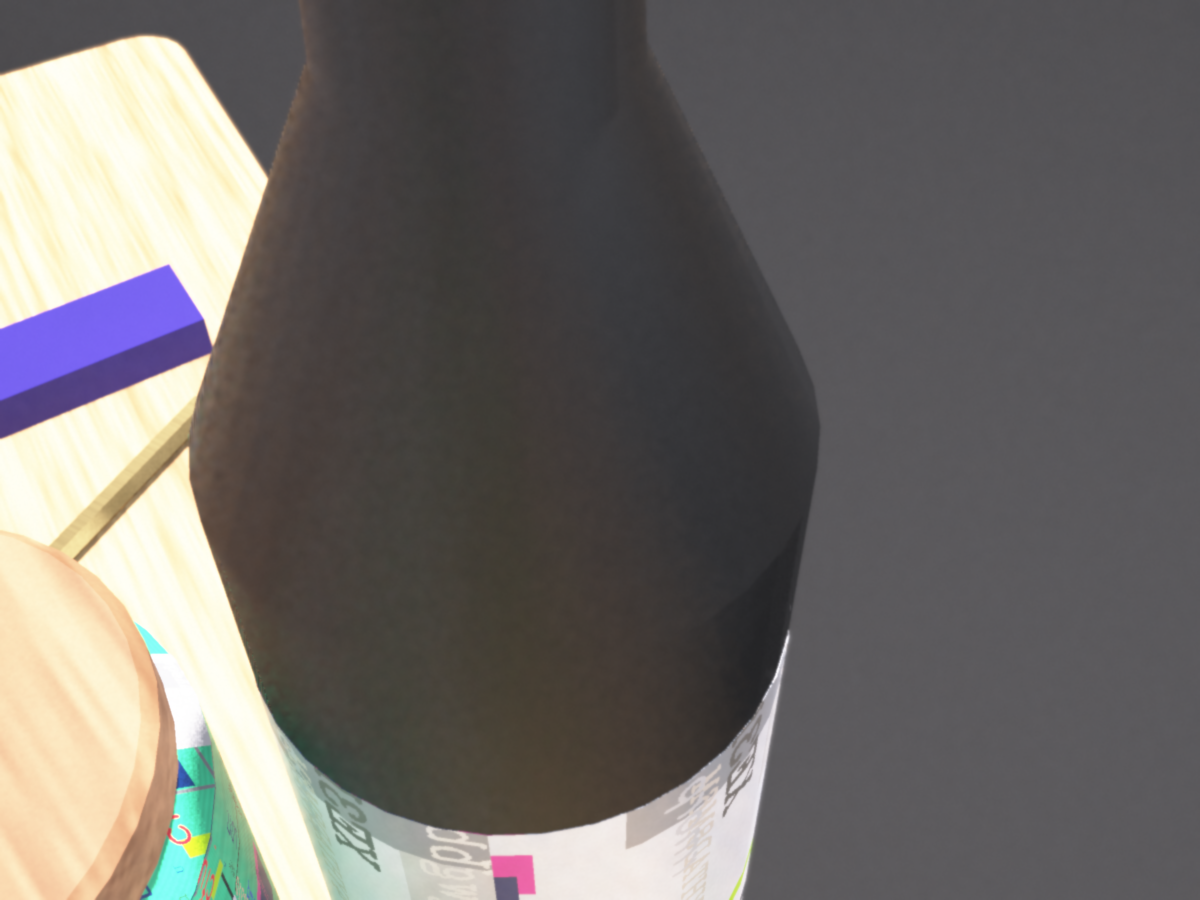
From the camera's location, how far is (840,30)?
1.59 metres

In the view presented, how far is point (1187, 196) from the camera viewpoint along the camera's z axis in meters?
1.41

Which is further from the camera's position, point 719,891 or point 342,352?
point 719,891

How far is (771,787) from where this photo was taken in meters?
1.01

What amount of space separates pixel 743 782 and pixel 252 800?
0.587 ft

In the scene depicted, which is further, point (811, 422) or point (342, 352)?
point (811, 422)

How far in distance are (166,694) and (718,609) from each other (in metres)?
0.09

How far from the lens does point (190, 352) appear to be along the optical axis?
0.44m

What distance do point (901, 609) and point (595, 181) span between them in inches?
39.79

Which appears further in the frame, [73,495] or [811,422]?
[73,495]

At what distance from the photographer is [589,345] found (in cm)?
13.8

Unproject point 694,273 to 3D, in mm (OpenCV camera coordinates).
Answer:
(9, -17, 145)

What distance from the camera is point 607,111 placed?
131 millimetres

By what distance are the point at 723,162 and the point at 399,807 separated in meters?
1.32

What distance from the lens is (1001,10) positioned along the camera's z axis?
1.62m

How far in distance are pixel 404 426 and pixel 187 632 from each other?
25.7 centimetres

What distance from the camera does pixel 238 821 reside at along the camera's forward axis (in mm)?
223

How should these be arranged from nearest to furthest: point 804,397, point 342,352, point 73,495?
point 342,352 → point 804,397 → point 73,495

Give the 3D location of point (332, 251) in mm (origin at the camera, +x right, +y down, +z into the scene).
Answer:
(-25, -19, 136)

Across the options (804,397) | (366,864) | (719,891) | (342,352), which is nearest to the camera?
(342,352)

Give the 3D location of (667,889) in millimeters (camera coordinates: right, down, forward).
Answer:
(10, 62, 208)

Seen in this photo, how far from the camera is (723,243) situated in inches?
5.94

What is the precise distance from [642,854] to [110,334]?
0.29 m
